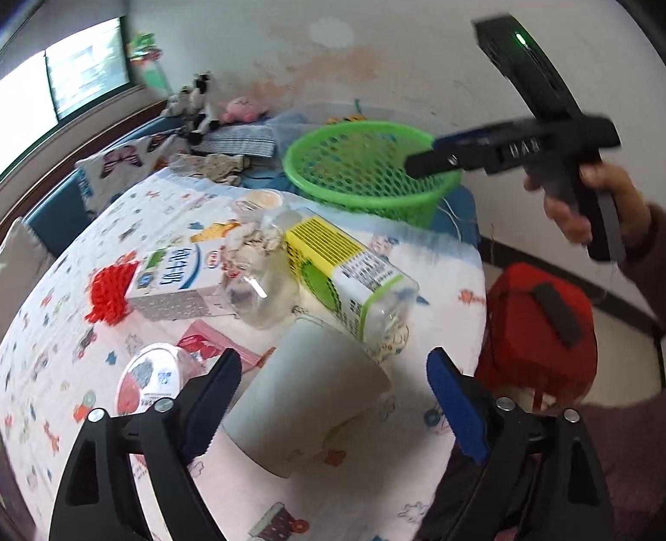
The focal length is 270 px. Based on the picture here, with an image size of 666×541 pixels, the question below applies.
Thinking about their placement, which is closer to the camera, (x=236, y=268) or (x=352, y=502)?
(x=352, y=502)

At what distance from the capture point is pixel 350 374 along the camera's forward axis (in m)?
0.129

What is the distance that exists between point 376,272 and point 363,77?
1002 millimetres

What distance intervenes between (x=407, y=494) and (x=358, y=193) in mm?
539

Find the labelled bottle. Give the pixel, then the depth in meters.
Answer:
(350, 280), 0.178 meters

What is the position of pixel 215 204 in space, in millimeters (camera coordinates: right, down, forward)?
(-175, -99, 359)

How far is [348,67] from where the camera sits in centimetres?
82.2

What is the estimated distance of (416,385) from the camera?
0.577 ft

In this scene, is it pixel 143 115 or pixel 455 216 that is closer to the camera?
pixel 455 216

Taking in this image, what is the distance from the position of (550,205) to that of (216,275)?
284mm

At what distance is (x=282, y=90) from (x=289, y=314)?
3.897ft

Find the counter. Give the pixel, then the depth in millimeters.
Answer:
(117, 219), 377 millimeters

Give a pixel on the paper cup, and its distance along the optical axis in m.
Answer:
(302, 400), 0.121 m

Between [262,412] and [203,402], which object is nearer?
[203,402]

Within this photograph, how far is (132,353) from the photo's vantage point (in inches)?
7.71

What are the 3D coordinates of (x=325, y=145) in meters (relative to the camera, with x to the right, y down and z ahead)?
(-0.014, -0.234, 0.455)

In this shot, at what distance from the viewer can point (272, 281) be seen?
7.70 inches

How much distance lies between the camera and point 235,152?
3.500ft

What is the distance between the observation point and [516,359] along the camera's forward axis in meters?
0.386

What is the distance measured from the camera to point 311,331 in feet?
0.468
